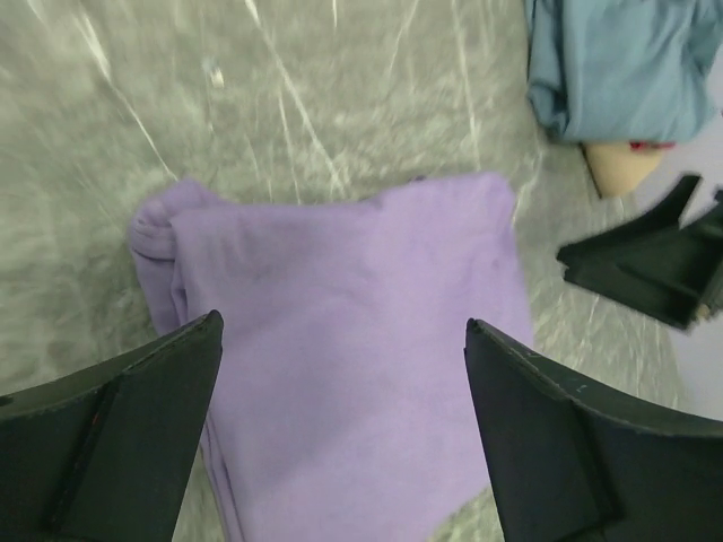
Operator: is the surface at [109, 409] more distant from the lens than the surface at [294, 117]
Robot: no
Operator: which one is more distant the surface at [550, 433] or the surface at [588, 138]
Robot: the surface at [588, 138]
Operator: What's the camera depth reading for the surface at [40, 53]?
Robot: approximately 19.5 cm
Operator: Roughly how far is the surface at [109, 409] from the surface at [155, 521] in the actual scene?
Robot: approximately 3.8 cm
